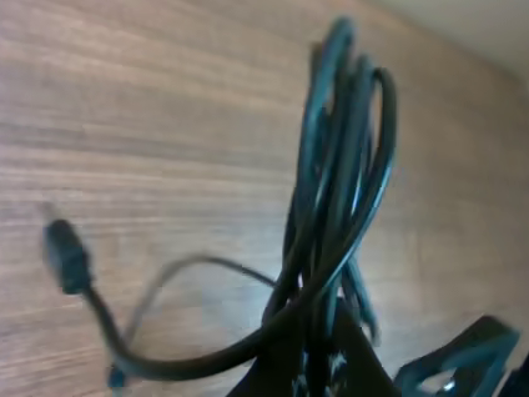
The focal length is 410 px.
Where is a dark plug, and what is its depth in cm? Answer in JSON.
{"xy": [66, 254], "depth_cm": 23.0}
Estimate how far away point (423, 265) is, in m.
0.446
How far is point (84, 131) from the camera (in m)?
0.252
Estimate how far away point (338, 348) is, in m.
0.067
